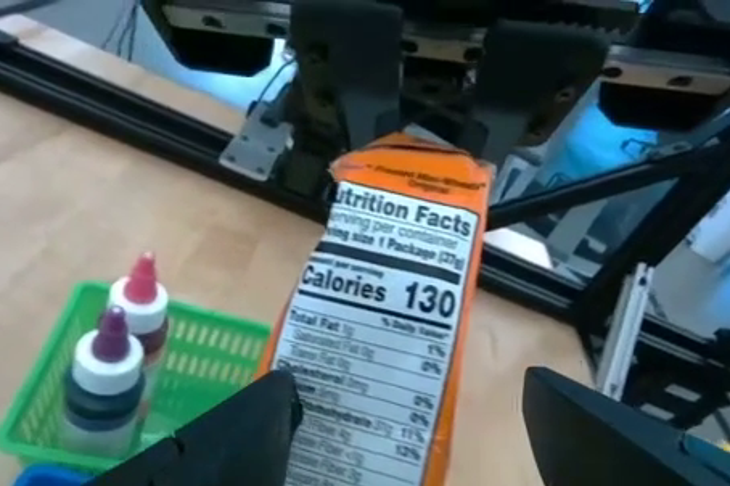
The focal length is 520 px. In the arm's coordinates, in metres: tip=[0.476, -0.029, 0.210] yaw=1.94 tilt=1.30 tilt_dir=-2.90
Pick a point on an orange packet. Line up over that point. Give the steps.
Orange packet: at (367, 340)
Going straight down, the gripper lands at: (403, 385)
Offset right in the image ≈ -0.012 m
Offset up in the image ≈ 0.003 m
Image right, in the arm's axes = (cos(yaw), sin(yaw)) = (cos(1.94), sin(1.94)) = (-0.361, 0.933)
Image up, in the arm's axes = (-sin(yaw), cos(yaw)) = (-0.933, -0.361)
Move = offset right × image right + offset up × image up = -0.012 × (-0.361, 0.933) + 0.003 × (-0.933, -0.361) = (0.002, -0.012) m
New position = tip + move = (0.476, -0.029) + (0.002, -0.012) = (0.478, -0.041) m
Distance to move = √(0.002² + (-0.012)²) = 0.012 m
Lined up already (within 0.02 m)? 0.012 < 0.02, so yes
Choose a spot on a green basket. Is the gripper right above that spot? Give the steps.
Green basket: at (216, 343)
Going straight down, the gripper lands at: (403, 385)
Offset right in the image ≈ -0.035 m
Offset up in the image ≈ 0.166 m
Image right, in the arm's axes = (cos(yaw), sin(yaw)) = (cos(1.94), sin(1.94)) = (-0.361, 0.933)
Image up, in the arm's axes = (-sin(yaw), cos(yaw)) = (-0.933, -0.361)
Move = offset right × image right + offset up × image up = -0.035 × (-0.361, 0.933) + 0.166 × (-0.933, -0.361) = (-0.142, -0.093) m
New position = tip + move = (0.476, -0.029) + (-0.142, -0.093) = (0.334, -0.122) m
Distance to move = √((-0.142)² + (-0.093)²) = 0.170 m
Lined up (within 0.02 m)? 0.170 ≥ 0.02, so no
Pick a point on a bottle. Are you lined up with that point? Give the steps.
Bottle: at (105, 377)
Going straight down, the gripper lands at: (403, 385)
Offset right in the image ≈ -0.075 m
Offset up in the image ≈ 0.074 m
Image right, in the arm's axes = (cos(yaw), sin(yaw)) = (cos(1.94), sin(1.94)) = (-0.361, 0.933)
Image up, in the arm's axes = (-sin(yaw), cos(yaw)) = (-0.933, -0.361)
Move = offset right × image right + offset up × image up = -0.075 × (-0.361, 0.933) + 0.074 × (-0.933, -0.361) = (-0.042, -0.097) m
New position = tip + move = (0.476, -0.029) + (-0.042, -0.097) = (0.434, -0.126) m
Distance to move = √((-0.042)² + (-0.097)²) = 0.106 m
Lined up (within 0.02 m)? 0.106 ≥ 0.02, so no
